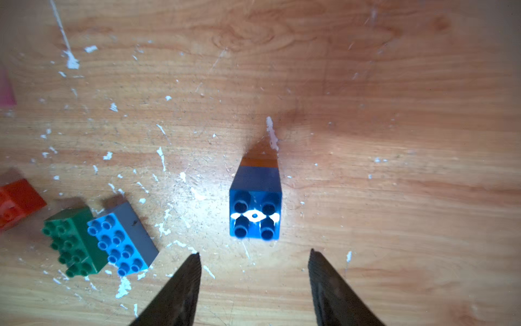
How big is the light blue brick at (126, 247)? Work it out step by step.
True span ≈ 6.4 cm
Edges: (104, 211), (141, 270)
Span in pixels = sqrt((141 - 104)^2 + (270 - 211)^2) = 70 px
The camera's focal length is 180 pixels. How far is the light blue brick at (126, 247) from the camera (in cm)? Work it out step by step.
Depth = focal length * true span / span in pixels = 180 * 6.4 / 70 = 16.5 cm
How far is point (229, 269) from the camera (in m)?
0.200
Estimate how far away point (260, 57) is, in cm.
13.9
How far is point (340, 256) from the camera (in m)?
0.185
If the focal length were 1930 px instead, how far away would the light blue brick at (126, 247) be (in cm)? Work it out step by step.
Depth = focal length * true span / span in pixels = 1930 * 6.4 / 70 = 176.5 cm
